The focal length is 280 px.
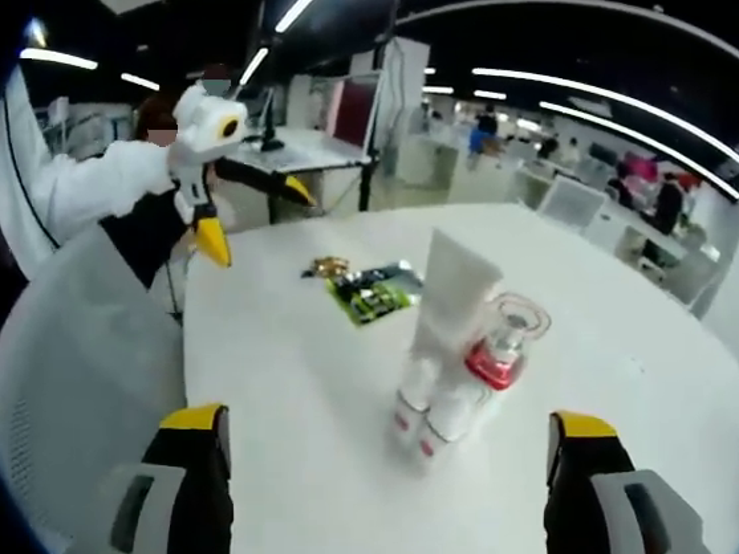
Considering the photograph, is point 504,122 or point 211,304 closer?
point 211,304

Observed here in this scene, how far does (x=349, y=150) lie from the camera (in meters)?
0.738

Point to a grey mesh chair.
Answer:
[67, 350]

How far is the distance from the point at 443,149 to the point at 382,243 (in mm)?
3245

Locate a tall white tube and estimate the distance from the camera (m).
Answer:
(446, 297), 0.182 m

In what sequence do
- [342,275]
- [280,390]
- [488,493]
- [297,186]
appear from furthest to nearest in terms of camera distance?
1. [342,275]
2. [297,186]
3. [280,390]
4. [488,493]

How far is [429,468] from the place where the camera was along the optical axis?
0.209 meters

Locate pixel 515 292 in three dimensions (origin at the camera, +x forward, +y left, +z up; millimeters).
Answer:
(473, -271, -28)

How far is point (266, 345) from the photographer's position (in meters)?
0.325

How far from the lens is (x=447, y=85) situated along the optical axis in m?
3.944

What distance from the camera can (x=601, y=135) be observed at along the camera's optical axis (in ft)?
8.747

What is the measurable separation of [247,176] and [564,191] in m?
1.724

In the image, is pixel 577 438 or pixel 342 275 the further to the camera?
pixel 342 275

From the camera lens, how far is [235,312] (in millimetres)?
368

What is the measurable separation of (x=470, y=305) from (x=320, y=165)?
1.957ft

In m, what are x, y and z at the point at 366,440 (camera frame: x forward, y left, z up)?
(0.233, 0.005, -0.154)

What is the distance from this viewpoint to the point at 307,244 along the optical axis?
554mm

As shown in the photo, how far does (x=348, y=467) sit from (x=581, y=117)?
4859 mm

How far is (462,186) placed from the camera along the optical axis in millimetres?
2750
